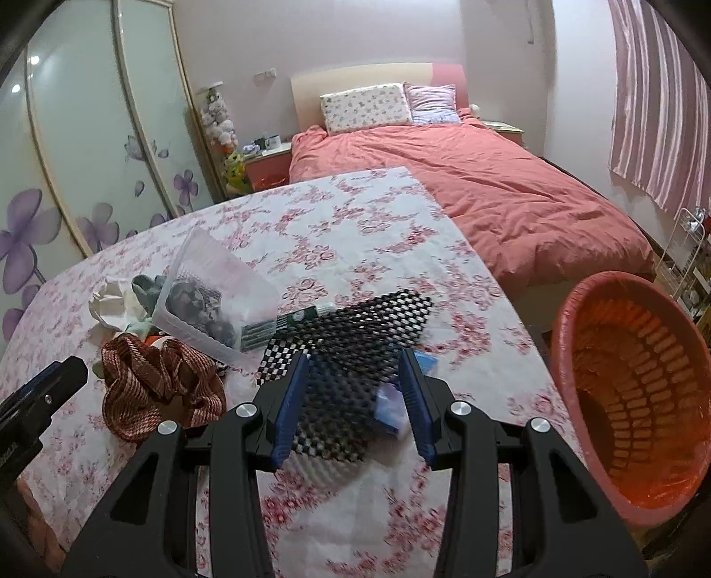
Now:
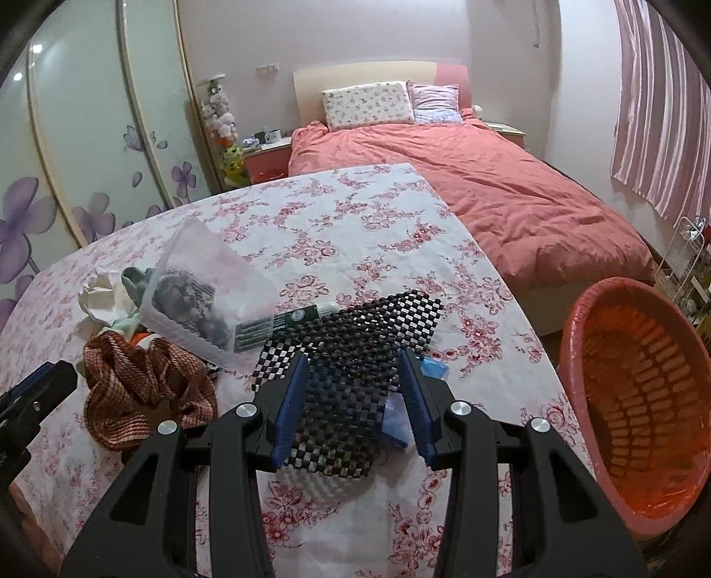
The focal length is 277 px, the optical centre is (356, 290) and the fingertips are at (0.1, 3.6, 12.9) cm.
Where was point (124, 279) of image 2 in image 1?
[134, 287]
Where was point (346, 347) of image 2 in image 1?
[342, 343]
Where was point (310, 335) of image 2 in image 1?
[310, 333]
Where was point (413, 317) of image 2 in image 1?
[404, 314]
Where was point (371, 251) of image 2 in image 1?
[367, 254]
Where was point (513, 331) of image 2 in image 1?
[503, 326]
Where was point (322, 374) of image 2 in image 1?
[321, 368]
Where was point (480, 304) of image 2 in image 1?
[470, 301]
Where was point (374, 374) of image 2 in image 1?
[367, 367]
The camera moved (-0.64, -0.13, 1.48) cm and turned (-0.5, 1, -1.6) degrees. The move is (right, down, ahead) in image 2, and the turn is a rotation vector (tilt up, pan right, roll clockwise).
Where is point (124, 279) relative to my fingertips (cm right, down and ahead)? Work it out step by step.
In image 1: (134, 287)
Lens distortion: too large to triangulate
Depth by eye ≈ 18.1 cm
Right of the camera ≈ -20.7 cm
Down from the camera ≈ -1.0 cm
Offset = (right, down, depth) − fingertips = (-20.7, -1.0, 18.1) − (0.1, 3.6, 12.9) = (-20.8, -4.6, 5.2) cm
Between the fingers? no
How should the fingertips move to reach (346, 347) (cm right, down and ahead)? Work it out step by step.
In image 1: (342, 343)
Lens distortion: small
Without the rotation = (342, 343) rotated by (0.5, -1, 1.6) degrees = (336, 340)
Shift in x = 336 − 346 = -10 px
Pixels from centre = 336 − 356 = -20 px
Depth = (focal length × move right − pixels from centre × move ahead) / shift = (277 × (-0.64) − (-20) × 1.48) / (-10) = (-177.28 − (-29.6)) / (-10) = -147.68 / (-10) = 14.8 cm
Right of the camera = (x − centre x) × depth / focal length = (346 − 356) × 14.8 / 277 = -0.5 cm
Down from the camera = (y − centre y) × depth / focal length = (347 − 290) × 14.8 / 277 = 3.0 cm
Offset = (right, down, depth) − fingertips = (-0.5, 3.0, 14.8) − (0.1, 3.6, 12.9) = (-0.6, -0.6, 1.9) cm
Between the fingers? no
